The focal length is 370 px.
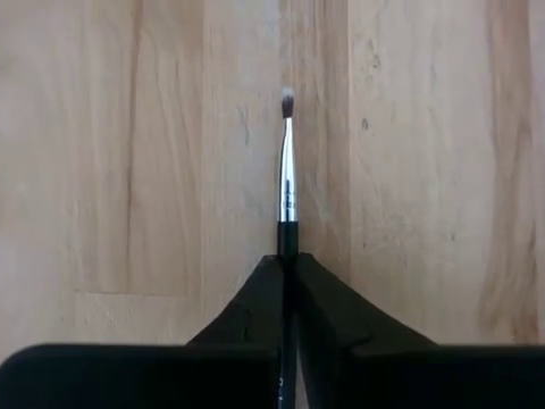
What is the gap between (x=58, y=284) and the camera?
0.077m

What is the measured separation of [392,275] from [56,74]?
0.080 metres

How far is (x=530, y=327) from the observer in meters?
0.074

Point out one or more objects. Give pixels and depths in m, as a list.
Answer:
- dark handle (282, 245): 0.072 m

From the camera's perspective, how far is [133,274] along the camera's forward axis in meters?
0.076

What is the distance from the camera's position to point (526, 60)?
0.231 feet

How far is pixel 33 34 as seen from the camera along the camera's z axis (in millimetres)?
72

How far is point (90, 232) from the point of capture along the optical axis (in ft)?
0.248

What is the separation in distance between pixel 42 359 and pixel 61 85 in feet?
0.212

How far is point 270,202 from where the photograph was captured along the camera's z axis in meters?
0.074

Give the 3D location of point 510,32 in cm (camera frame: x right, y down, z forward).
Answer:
(4.4, -3.2, 7.0)

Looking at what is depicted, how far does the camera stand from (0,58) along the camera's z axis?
0.073m

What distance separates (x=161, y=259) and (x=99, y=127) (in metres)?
0.030

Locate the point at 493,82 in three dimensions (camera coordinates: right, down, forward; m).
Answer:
(0.041, -0.023, 0.071)

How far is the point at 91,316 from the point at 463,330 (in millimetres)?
77
